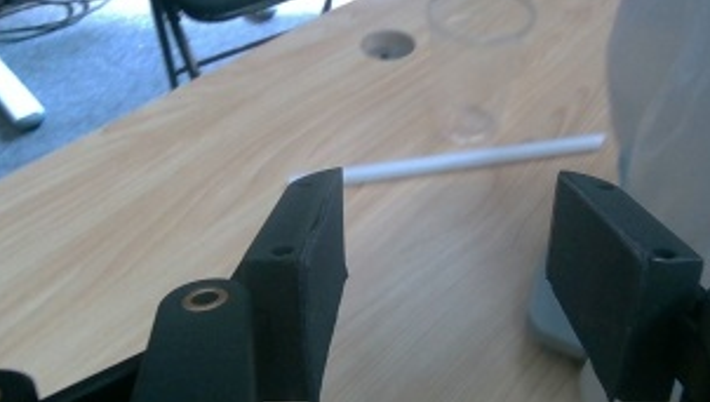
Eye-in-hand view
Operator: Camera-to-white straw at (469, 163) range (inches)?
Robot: 13.8
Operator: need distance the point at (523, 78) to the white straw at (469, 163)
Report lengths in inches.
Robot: 4.8
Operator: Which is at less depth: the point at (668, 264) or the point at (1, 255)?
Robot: point at (668, 264)
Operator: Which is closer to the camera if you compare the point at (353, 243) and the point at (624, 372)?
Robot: point at (624, 372)
